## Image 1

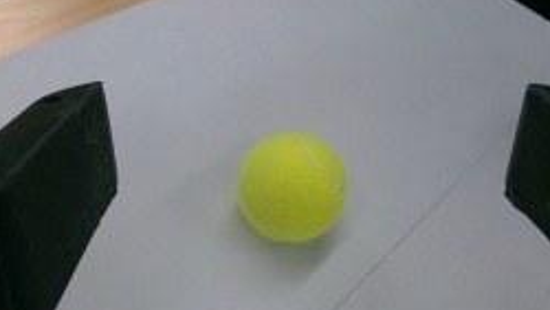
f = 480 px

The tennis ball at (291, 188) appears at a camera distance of 26.3cm.
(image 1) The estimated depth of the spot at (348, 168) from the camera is 35.1cm.
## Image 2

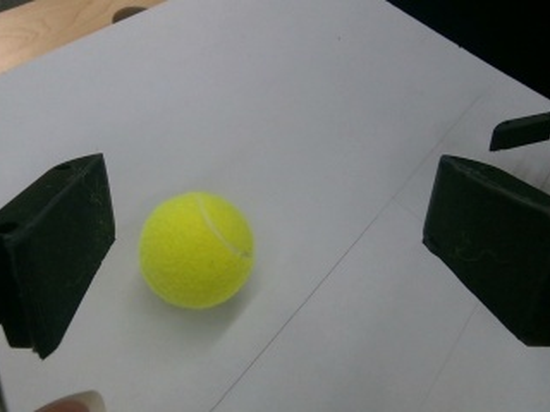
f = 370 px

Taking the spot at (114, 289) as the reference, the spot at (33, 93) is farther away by 6.1cm.
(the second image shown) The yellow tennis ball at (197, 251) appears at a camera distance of 18.5cm.
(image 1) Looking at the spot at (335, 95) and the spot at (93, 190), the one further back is the spot at (335, 95).
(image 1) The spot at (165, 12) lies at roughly 42.5cm from the camera.
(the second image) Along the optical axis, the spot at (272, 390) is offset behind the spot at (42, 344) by 15.0cm.
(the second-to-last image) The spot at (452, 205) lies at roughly 34.8cm from the camera.
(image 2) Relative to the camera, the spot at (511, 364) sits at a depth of 26.1cm.
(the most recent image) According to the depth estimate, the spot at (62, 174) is 8.1cm from the camera.
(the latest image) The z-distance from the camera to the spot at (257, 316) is 23.6cm.
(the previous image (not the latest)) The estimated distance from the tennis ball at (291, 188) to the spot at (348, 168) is 9.9cm.
